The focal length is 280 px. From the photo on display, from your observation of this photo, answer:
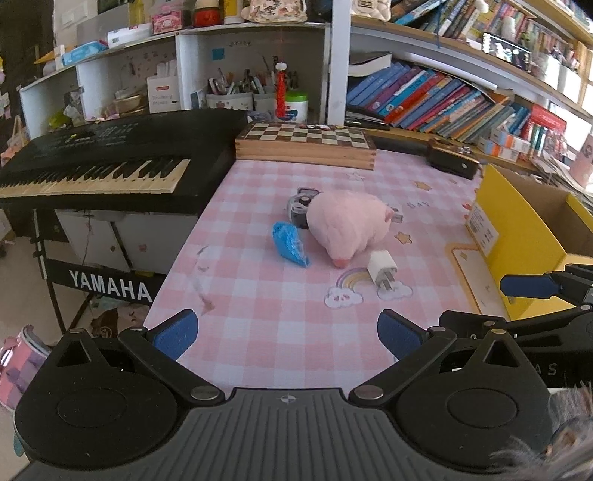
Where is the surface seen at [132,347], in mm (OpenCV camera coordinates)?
(-53, 34, 74)

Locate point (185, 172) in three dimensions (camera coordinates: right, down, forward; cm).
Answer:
(-19.9, -12.3, 46.6)

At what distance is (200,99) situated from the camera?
0.731 metres

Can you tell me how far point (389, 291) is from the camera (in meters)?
0.301

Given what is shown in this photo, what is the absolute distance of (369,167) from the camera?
1.789 ft

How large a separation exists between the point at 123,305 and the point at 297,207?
3.049 feet

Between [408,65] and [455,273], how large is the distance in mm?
579

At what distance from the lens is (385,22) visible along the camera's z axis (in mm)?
476

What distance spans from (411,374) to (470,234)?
423 millimetres

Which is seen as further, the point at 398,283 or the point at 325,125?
the point at 325,125

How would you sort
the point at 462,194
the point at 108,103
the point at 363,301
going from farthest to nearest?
the point at 108,103 > the point at 462,194 > the point at 363,301

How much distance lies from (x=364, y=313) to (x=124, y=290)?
817mm

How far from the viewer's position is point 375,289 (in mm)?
303

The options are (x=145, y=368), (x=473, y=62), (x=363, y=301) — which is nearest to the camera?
(x=145, y=368)

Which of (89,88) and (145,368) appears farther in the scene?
(89,88)

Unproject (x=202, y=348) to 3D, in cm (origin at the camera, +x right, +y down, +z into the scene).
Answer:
(-8.6, 10.0, 23.5)

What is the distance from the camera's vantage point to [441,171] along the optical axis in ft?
1.940

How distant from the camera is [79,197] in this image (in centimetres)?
44.3

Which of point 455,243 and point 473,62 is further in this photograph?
point 473,62

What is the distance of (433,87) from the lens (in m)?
0.615

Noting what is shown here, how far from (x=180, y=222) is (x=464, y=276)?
35.31 inches

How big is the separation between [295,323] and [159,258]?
986 mm

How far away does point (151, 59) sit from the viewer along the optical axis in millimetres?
761
